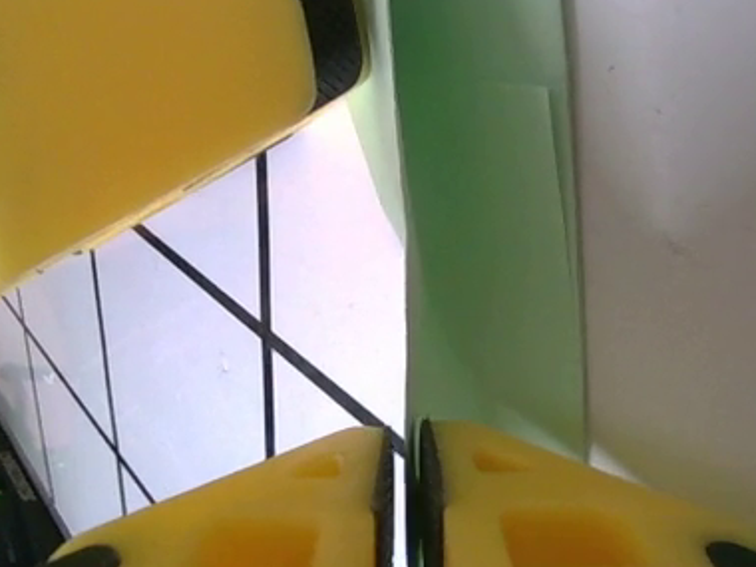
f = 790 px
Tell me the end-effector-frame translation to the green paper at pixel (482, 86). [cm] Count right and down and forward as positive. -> (0.9, -4.0, 2.0)
